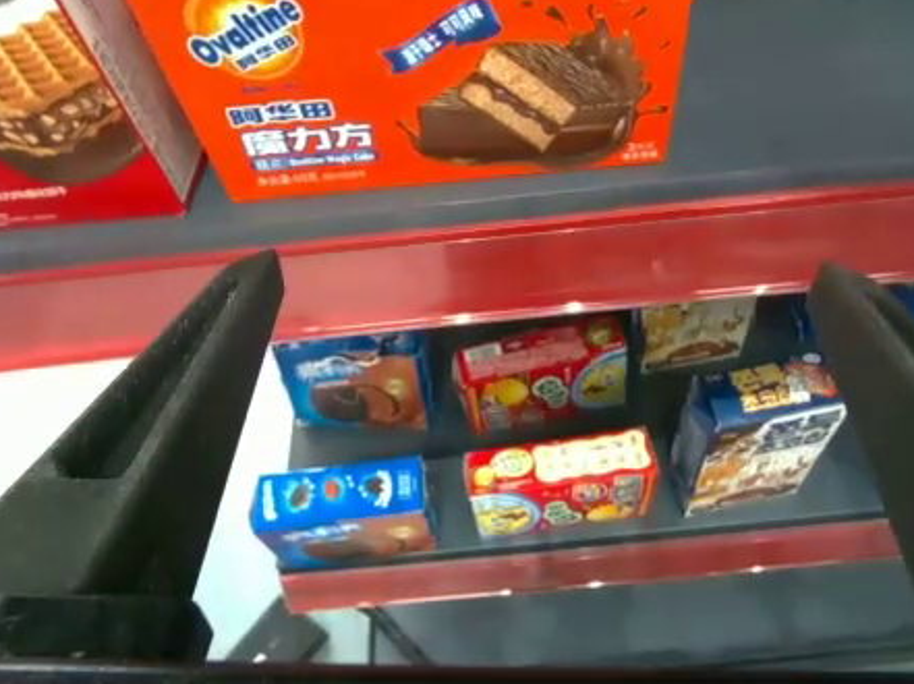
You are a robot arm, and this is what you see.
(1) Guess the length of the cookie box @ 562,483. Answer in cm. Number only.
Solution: 15.2
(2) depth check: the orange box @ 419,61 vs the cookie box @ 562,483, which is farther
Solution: cookie box
